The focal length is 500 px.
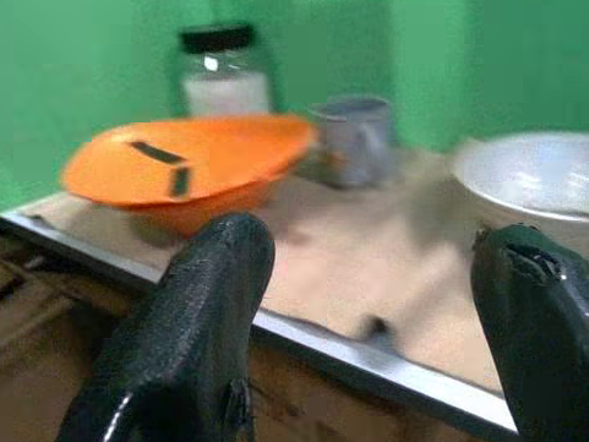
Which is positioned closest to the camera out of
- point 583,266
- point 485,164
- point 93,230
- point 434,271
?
point 583,266

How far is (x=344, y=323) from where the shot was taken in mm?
303

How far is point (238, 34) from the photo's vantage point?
0.58 metres

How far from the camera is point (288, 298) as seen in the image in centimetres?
33.6

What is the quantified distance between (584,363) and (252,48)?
23.45 inches

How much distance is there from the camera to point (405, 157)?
19.63 inches

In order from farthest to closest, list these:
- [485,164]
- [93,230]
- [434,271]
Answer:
[93,230] → [485,164] → [434,271]

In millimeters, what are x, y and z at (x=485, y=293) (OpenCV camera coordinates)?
(36, 13, 91)

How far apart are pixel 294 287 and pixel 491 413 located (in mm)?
152

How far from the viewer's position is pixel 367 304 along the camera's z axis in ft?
1.04

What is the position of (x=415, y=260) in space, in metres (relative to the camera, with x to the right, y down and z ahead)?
(0.086, 0.028, 0.350)

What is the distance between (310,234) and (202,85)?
0.29 m

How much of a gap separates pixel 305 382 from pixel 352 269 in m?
0.08

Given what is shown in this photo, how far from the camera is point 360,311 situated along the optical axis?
1.022ft

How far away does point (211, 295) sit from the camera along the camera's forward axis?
2.76 inches

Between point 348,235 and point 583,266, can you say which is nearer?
point 583,266

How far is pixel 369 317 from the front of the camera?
12.04 inches

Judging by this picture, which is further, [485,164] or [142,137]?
[142,137]

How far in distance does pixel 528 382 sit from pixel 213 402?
0.152 ft

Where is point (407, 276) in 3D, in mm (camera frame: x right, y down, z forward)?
(76, 37, 336)

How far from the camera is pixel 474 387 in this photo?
0.822ft

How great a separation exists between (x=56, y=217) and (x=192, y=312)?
1.691ft

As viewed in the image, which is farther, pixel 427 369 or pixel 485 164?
pixel 485 164
